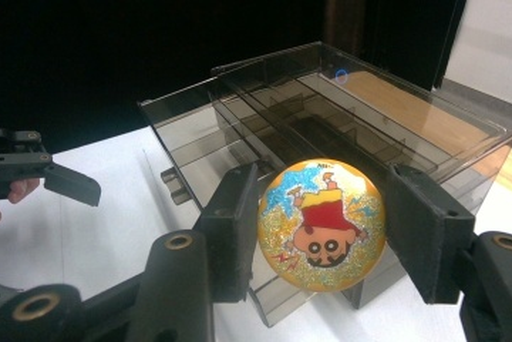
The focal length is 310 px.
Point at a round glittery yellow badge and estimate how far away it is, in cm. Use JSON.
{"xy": [322, 231], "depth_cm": 8.6}
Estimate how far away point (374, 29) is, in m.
1.258
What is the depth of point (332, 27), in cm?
122.0
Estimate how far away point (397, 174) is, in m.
0.088
